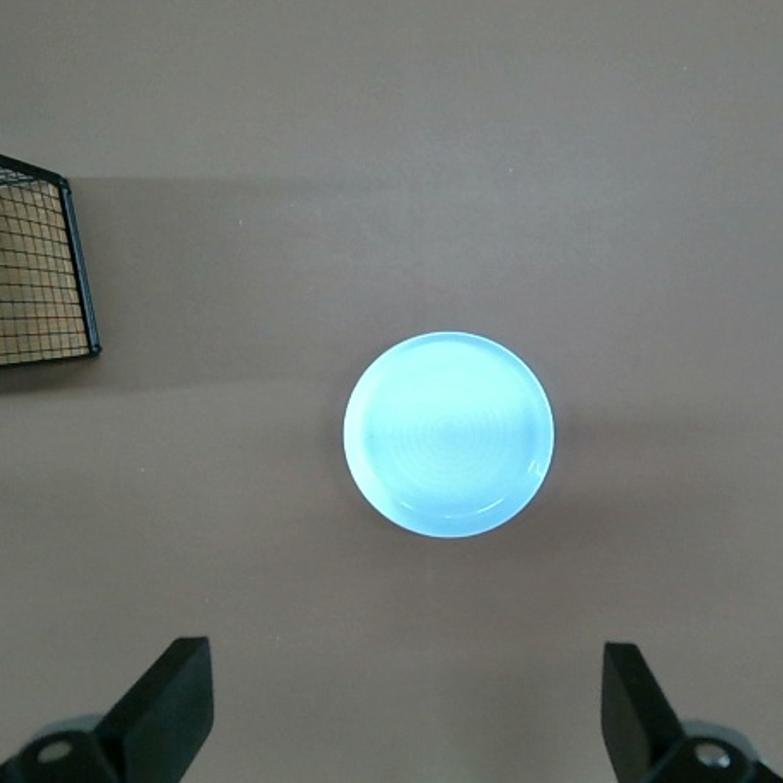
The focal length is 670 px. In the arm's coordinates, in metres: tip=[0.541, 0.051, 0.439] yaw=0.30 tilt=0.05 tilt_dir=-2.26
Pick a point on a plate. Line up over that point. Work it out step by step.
Plate: at (448, 420)
Where the gripper would land: (460, 413)
Error right in the picture ≈ -0.011 m
Error up in the picture ≈ -0.006 m
Picture right, in the arm's axes = (cos(yaw), sin(yaw)) = (cos(0.30), sin(0.30)) = (0.955, 0.296)
Picture up, in the arm's axes = (-sin(yaw), cos(yaw)) = (-0.296, 0.955)
Move = error right × picture right + error up × picture up = -0.011 × (0.955, 0.296) + (-0.006) × (-0.296, 0.955) = (-0.009, -0.009) m
Goal = tip + move = (0.541, 0.051) + (-0.009, -0.009) = (0.532, 0.042) m
Length of the move = √((-0.009)² + (-0.009)²) = 0.013 m
Lined up to begin with (within 0.02 m)? 0.013 < 0.02, so yes
